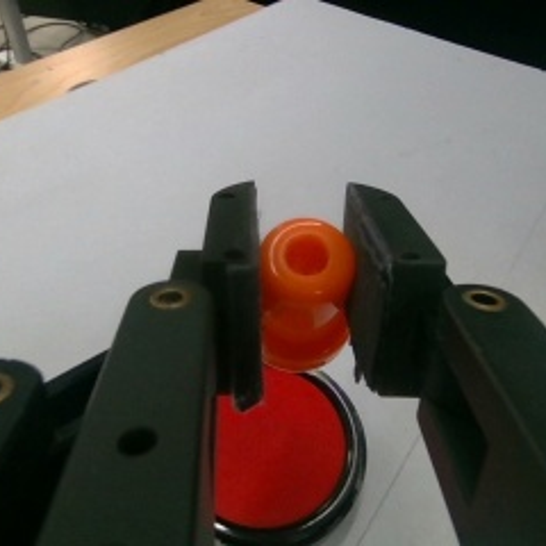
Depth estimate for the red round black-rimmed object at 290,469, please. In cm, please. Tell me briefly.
Depth: 15 centimetres.
